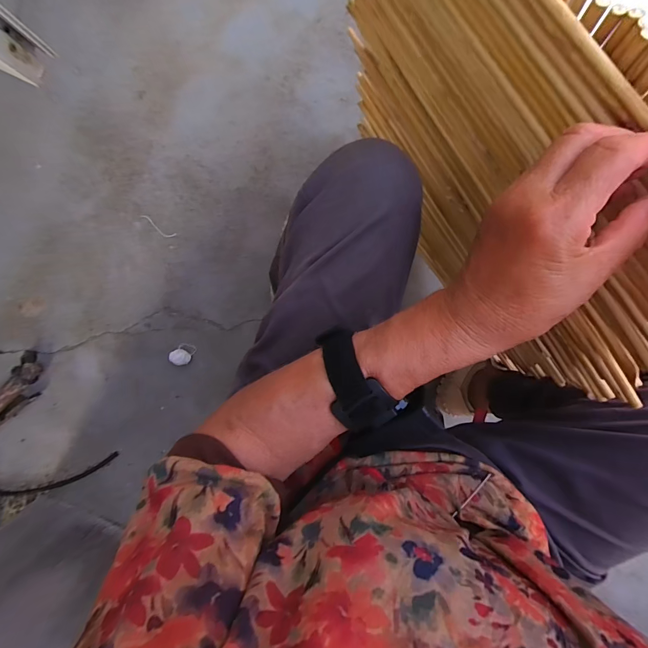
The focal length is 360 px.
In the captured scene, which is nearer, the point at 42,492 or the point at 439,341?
the point at 439,341

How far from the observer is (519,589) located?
7.95 inches

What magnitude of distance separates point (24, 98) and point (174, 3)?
307mm

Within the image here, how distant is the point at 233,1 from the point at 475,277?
0.737 meters

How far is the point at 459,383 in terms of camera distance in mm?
678

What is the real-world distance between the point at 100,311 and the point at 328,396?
2.180 feet

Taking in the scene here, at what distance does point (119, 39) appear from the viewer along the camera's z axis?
2.069 ft

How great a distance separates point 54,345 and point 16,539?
35.0 centimetres

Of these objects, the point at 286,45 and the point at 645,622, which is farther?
the point at 645,622

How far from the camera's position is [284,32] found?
65.2 centimetres

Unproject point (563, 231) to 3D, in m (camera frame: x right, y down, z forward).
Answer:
(0.109, -0.042, 0.164)

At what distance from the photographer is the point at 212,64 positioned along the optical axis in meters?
0.636

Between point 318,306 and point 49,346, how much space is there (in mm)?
699

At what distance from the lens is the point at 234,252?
69.5 cm

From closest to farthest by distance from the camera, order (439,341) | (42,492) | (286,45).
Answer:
(439,341)
(286,45)
(42,492)

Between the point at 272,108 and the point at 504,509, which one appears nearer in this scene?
the point at 504,509

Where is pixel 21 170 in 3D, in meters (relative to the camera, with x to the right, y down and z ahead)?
(-0.530, -0.268, 0.629)

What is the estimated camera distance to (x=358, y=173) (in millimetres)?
280

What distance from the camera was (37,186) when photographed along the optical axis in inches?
25.10

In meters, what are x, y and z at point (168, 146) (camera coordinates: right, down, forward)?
(-0.287, -0.327, 0.662)

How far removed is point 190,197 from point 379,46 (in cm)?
41.7

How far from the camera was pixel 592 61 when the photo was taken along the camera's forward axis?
19.2cm

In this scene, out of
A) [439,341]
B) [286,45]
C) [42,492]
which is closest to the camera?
[439,341]
